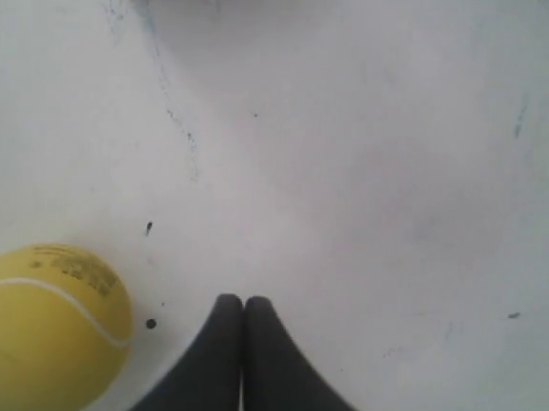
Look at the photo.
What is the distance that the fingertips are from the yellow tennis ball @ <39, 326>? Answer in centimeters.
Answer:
5.9 centimeters.
